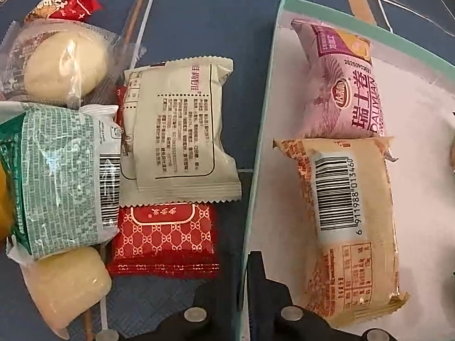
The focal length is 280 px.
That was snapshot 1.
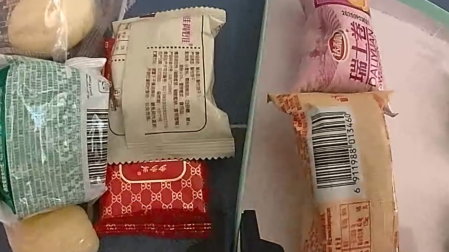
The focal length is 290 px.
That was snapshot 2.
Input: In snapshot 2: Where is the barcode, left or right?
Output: right
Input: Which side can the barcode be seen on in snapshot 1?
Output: right
